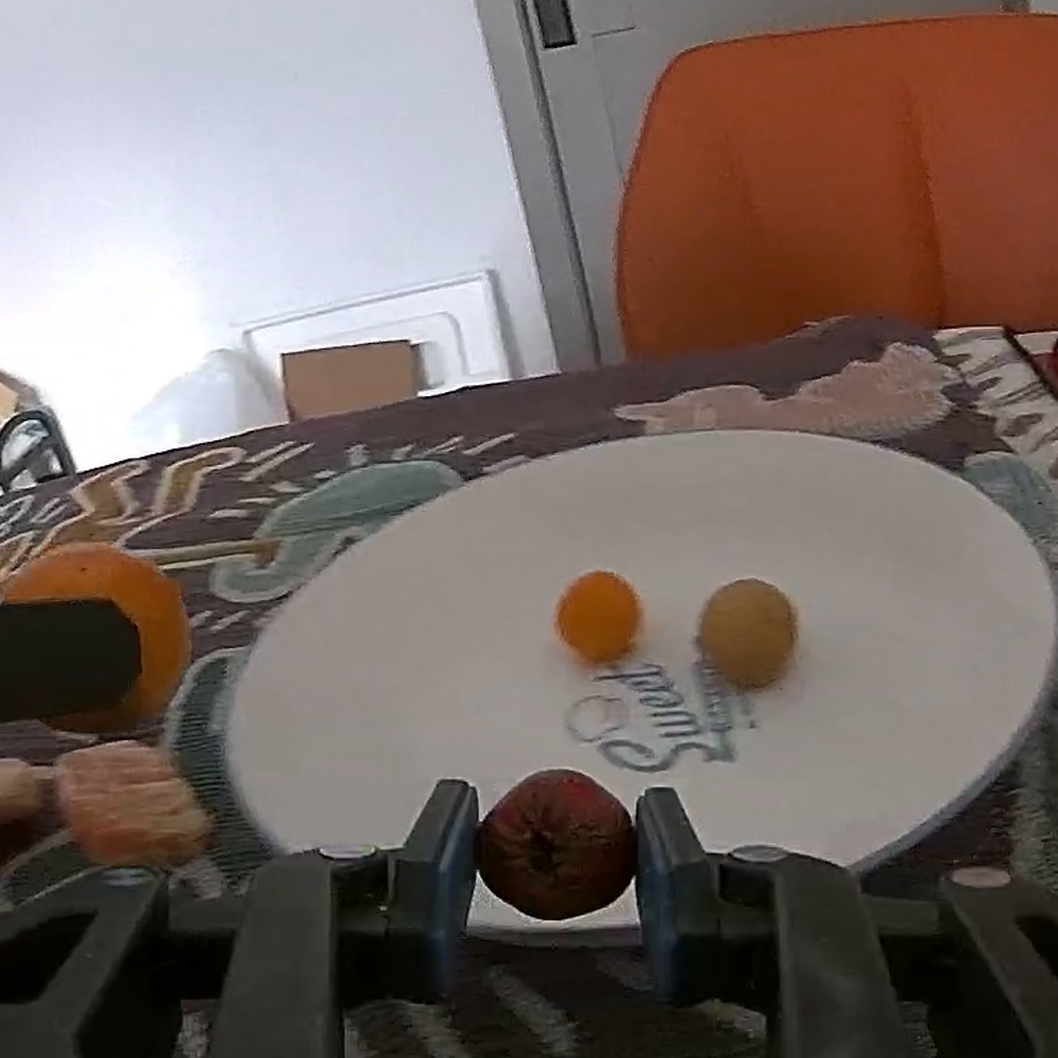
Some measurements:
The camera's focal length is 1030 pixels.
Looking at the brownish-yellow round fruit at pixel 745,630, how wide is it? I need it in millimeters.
26 millimeters
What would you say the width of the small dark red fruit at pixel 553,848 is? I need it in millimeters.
18 millimeters
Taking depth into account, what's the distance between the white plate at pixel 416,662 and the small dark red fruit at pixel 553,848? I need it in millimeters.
178 millimeters
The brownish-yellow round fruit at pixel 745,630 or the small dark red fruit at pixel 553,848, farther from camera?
the brownish-yellow round fruit
